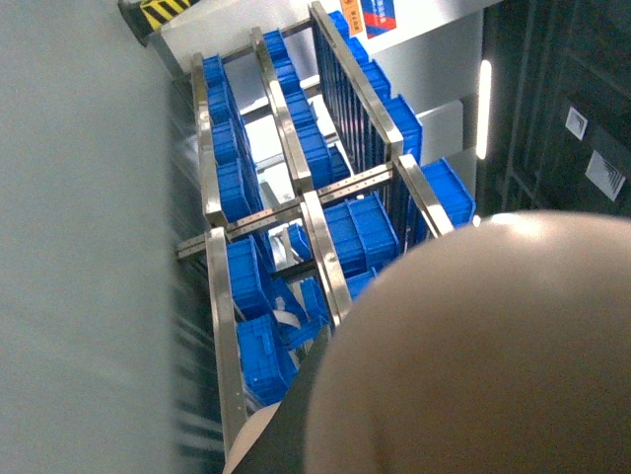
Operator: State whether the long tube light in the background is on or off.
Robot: The tube light appears to be on, glowing brightly.
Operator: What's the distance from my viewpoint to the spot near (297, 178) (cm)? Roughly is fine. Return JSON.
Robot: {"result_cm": 221}
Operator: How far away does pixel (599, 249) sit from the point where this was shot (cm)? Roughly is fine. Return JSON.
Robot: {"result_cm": 6}
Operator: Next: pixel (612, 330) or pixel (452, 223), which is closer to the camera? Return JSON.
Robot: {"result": "pixel (612, 330)"}
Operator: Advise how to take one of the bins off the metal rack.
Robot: Grip it firmly and keep it level.
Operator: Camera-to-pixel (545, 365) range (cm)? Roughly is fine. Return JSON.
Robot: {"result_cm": 6}
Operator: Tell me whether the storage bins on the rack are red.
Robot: No, the bins on the rack are blue.
